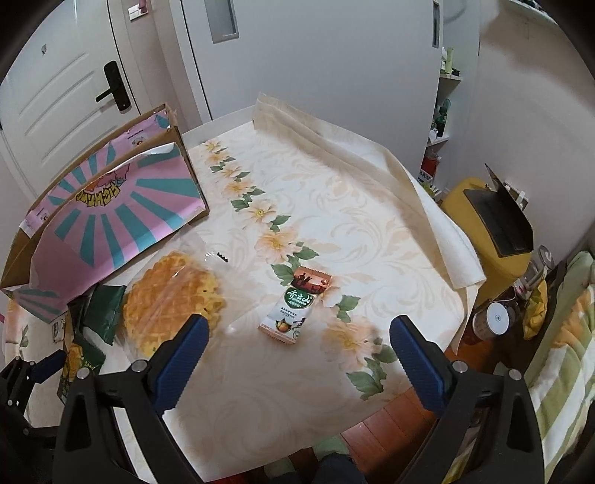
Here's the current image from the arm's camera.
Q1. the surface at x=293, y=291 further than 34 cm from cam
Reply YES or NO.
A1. NO

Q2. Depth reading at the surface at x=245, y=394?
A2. Estimated at 12.1 cm.

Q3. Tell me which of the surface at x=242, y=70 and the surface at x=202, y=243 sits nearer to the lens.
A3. That would be the surface at x=202, y=243.

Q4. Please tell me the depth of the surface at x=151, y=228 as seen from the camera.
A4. It's roughly 19.0 cm from the lens.

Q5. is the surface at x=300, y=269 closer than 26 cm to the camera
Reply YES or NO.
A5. YES

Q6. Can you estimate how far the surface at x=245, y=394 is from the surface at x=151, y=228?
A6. I'd say 17.3 cm.

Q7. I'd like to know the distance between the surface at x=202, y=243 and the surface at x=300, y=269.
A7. Estimated: 9.6 cm.

